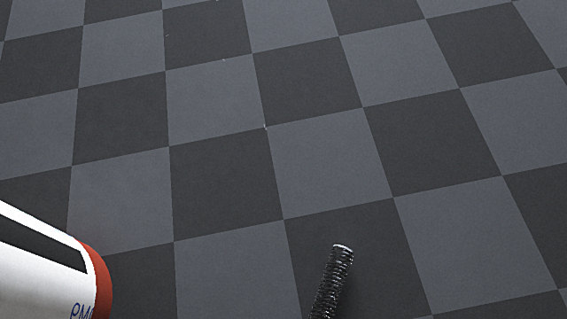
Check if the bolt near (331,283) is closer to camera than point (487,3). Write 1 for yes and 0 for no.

1

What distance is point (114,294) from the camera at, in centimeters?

18.1 cm.

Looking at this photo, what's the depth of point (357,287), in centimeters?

17.3 cm.

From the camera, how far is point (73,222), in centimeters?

19.9 cm.

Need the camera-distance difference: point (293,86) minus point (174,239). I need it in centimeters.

3.6 cm.

